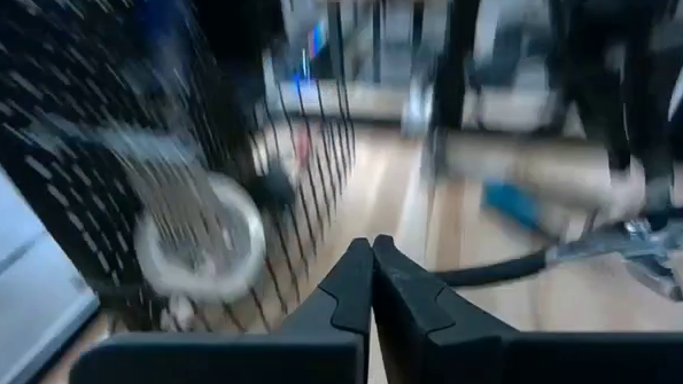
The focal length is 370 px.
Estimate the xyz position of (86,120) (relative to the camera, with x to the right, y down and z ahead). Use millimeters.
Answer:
(-205, -57, 295)

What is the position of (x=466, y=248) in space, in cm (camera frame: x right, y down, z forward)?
(16.5, 7.4, 49.1)

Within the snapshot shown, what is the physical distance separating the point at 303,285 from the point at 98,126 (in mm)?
277

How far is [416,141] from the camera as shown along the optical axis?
2.329 ft

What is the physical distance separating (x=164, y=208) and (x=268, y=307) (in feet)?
0.695

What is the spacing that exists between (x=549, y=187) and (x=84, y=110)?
1.942ft

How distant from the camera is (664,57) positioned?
21.4cm

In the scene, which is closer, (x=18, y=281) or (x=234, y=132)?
(x=234, y=132)

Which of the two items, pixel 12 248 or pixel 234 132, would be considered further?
pixel 12 248

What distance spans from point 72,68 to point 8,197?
7.677 feet

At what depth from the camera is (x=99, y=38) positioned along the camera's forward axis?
29.5 centimetres

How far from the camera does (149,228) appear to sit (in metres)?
0.311

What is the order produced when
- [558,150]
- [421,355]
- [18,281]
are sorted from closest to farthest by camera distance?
[421,355] → [558,150] → [18,281]

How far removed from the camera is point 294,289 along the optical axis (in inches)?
17.97

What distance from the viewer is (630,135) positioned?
9.35 inches

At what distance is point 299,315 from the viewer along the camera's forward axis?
0.208 feet

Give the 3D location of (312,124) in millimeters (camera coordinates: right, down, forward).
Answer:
(-59, -139, 767)

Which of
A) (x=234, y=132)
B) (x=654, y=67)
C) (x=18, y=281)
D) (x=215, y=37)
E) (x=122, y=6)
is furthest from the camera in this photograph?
(x=18, y=281)

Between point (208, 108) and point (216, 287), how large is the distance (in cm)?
22.5

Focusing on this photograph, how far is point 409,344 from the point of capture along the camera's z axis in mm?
69

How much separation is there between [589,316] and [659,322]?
6.8 cm

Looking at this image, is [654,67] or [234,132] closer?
[654,67]

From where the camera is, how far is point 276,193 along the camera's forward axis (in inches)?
18.09
